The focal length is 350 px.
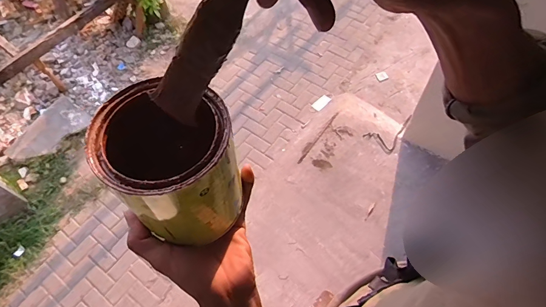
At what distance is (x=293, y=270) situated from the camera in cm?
221.2

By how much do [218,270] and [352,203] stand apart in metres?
2.194

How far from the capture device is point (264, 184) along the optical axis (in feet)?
8.499

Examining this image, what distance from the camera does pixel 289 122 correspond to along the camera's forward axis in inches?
114.22

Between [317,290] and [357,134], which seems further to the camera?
[357,134]

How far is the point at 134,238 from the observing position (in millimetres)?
307

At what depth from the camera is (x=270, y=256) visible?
225.9 centimetres

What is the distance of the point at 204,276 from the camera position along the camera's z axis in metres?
0.314

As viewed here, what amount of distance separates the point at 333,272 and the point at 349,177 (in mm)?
693

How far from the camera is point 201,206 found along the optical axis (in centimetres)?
30.7

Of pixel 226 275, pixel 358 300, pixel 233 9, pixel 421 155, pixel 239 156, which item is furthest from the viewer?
pixel 239 156

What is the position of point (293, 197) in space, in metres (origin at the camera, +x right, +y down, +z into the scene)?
(0.144, 0.312, 2.476)

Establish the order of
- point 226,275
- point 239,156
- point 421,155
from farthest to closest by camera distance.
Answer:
point 239,156 → point 421,155 → point 226,275

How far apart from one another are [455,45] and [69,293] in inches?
106.29

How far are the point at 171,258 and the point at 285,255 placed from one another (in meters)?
2.035

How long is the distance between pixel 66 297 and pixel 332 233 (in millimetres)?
1790

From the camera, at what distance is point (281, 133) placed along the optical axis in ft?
9.336

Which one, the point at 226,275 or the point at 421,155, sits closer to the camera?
the point at 226,275

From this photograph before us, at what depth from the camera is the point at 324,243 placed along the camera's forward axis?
2.270 m

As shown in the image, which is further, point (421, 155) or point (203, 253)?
point (421, 155)

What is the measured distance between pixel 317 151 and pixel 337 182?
0.977 ft

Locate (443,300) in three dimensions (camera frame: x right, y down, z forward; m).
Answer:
(0.147, 0.127, 0.301)

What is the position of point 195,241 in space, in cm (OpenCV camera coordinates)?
(-7.2, 8.2, 32.4)
